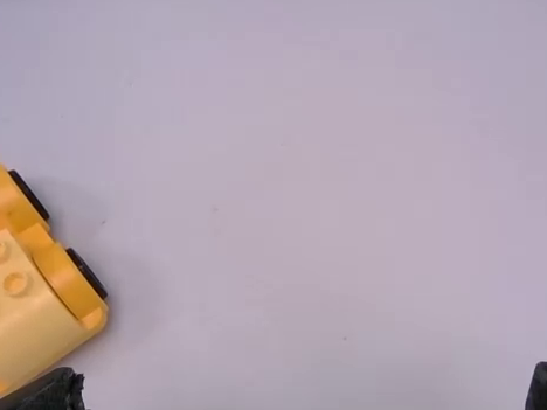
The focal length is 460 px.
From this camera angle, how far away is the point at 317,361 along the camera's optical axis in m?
0.21

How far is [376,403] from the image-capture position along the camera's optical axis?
0.20m

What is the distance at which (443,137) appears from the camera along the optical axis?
0.911 feet

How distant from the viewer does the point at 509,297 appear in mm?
234

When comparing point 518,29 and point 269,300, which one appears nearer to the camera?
point 269,300

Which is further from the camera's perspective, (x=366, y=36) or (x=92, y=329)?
(x=366, y=36)

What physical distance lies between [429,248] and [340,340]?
0.07 metres

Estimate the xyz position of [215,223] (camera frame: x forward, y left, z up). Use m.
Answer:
(0.236, 0.029, -0.010)

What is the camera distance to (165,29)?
29.1 cm

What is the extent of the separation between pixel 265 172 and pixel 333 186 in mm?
38

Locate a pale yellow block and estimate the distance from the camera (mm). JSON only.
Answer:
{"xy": [28, 319], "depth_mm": 172}

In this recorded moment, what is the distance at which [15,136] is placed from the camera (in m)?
0.25

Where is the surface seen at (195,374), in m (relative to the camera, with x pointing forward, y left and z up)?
(0.202, 0.034, -0.075)

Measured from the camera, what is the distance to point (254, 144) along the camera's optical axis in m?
0.26

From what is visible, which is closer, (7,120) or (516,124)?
(7,120)

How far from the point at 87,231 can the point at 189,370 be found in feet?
0.28

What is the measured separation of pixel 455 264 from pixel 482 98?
4.88 inches

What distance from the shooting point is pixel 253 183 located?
248 millimetres
